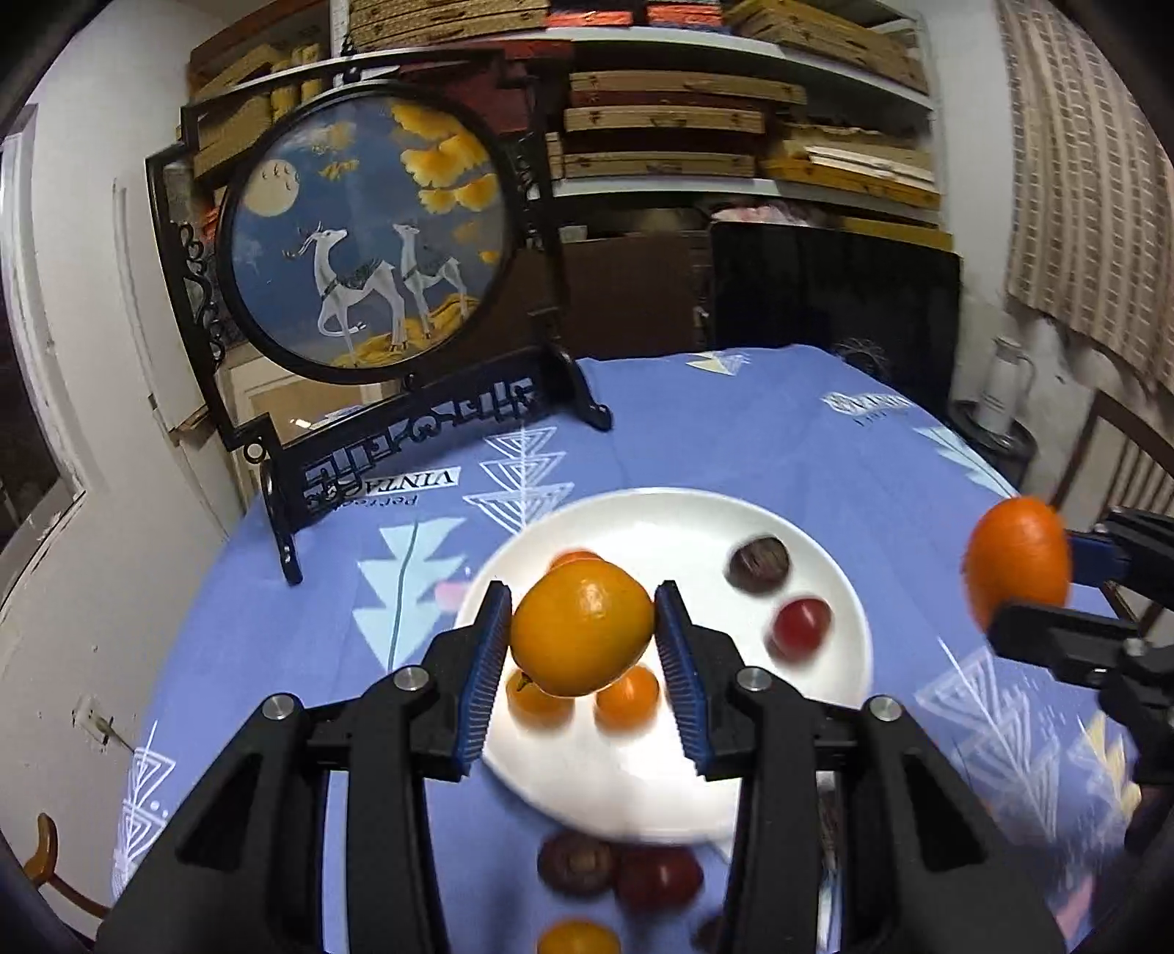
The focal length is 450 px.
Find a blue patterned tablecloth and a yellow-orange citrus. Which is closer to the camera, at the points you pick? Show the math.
Blue patterned tablecloth: pixel (734, 434), depth ≈ 48.3 cm
Yellow-orange citrus: pixel (582, 635), depth ≈ 10.5 cm
Comparison: 10.5 < 48.3
Answer: yellow-orange citrus
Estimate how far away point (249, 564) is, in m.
0.369
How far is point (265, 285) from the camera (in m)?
0.301
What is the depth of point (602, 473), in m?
0.448
